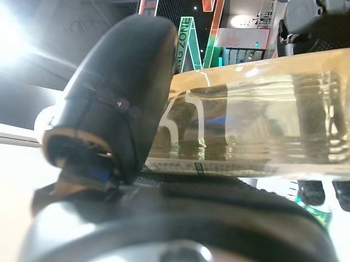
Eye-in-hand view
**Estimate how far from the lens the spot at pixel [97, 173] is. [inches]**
2.1 inches or so.

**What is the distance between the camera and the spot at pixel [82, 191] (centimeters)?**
The camera is 5.3 centimeters from the spot at pixel [82, 191].

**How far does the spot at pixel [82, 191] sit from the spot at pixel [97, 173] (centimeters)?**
Approximately 0.7 centimeters.

